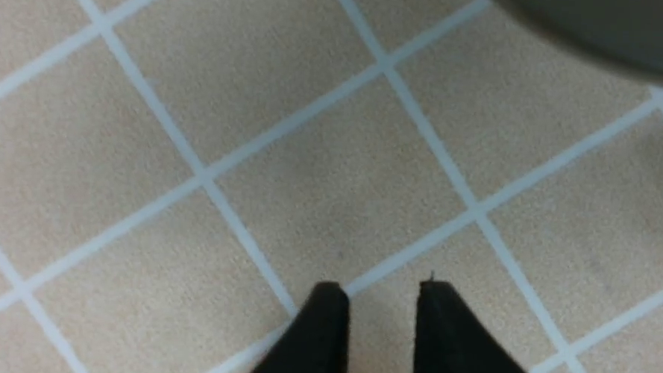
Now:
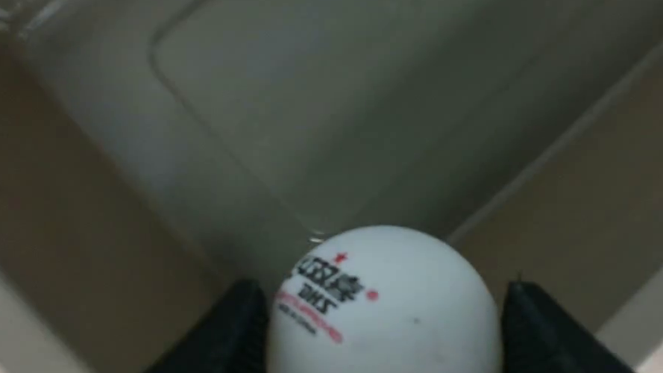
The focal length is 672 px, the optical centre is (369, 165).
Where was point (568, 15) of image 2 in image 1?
out of view
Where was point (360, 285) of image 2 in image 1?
moved
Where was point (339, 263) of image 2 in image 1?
moved
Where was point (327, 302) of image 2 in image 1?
moved
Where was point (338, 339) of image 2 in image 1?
moved
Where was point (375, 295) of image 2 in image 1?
moved
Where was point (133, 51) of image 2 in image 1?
out of view
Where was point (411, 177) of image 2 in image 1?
out of view
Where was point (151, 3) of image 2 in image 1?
out of view
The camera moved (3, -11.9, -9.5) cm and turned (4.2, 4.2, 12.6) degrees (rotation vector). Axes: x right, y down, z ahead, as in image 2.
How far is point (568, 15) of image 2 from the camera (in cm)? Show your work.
Match in image 1: out of view, so can't triangulate
Depth by eye ~ 26.0 cm
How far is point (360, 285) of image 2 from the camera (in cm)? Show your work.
Match in image 1: it moved, so can't triangulate
Depth by eye ~ 10.0 cm
